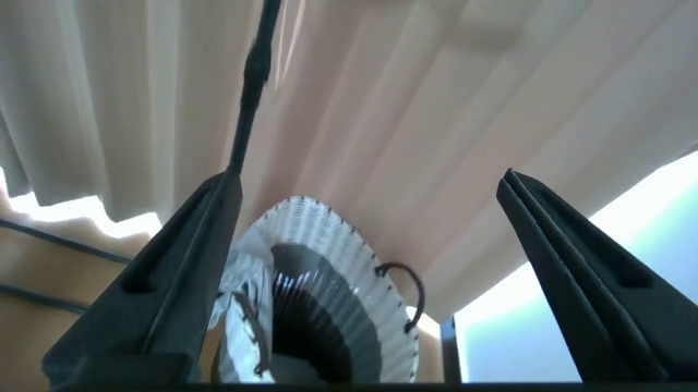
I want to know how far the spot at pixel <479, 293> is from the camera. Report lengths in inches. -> It's 41.9 inches away.
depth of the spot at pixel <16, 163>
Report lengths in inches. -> Close to 34.6 inches.
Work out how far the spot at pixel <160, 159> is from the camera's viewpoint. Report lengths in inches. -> The depth is 34.2 inches.
